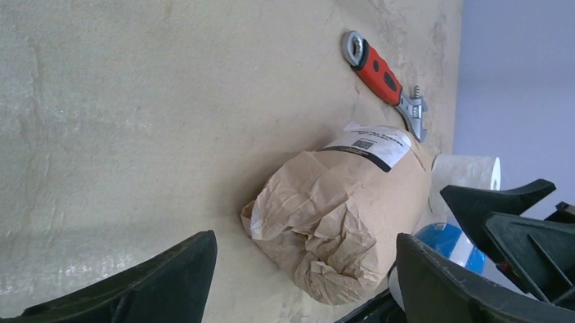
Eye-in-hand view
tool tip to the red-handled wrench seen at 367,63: 27.2 cm.
